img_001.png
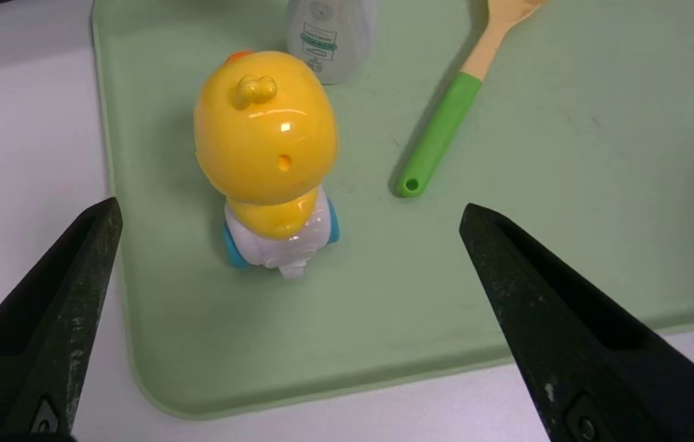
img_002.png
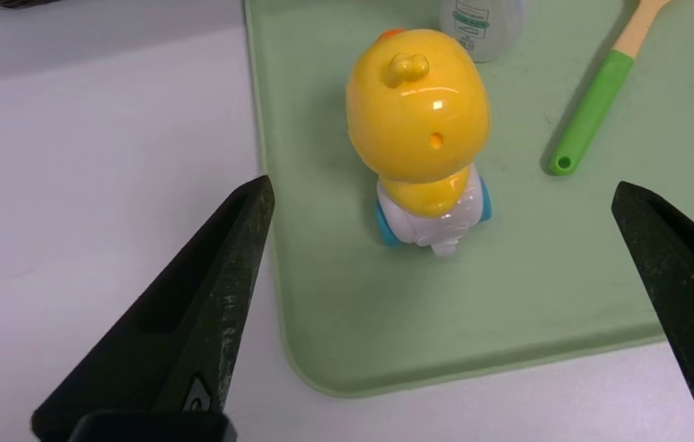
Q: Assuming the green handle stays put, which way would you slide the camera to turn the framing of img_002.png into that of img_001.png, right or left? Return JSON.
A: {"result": "right"}
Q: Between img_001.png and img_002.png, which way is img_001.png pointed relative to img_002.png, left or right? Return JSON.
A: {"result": "right"}
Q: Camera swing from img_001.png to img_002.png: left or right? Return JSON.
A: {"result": "left"}
